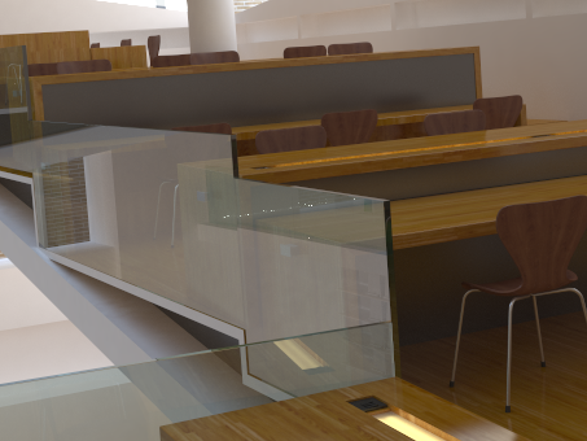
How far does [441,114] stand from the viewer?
6142mm

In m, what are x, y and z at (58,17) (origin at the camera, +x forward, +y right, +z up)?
(13.89, -2.84, 2.46)

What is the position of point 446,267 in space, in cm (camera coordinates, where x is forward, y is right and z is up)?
(487, 65, -20)

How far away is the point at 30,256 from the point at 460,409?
440 centimetres

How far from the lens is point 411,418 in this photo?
3217mm

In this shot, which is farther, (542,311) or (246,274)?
(542,311)

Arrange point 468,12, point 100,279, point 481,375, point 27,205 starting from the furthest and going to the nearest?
1. point 468,12
2. point 27,205
3. point 100,279
4. point 481,375

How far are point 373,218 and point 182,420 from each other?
839 millimetres

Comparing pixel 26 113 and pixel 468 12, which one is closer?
pixel 26 113

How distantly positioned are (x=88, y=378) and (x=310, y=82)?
15.2 feet

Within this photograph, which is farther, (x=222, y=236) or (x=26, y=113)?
(x=26, y=113)

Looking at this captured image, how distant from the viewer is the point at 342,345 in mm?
3532

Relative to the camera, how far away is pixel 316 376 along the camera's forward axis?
3515 mm

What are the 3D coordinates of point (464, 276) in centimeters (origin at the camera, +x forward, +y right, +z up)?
(491, 73, -24)

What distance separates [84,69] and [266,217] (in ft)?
13.8

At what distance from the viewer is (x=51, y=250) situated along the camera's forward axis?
683 centimetres

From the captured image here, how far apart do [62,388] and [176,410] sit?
336mm

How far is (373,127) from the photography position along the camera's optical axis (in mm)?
7111

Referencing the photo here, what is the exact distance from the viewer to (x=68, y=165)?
6.35 metres

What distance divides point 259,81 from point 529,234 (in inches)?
154

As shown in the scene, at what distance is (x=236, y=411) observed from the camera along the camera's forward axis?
11.0 ft

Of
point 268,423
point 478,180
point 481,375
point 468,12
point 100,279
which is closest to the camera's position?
point 268,423

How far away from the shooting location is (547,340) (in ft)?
15.5
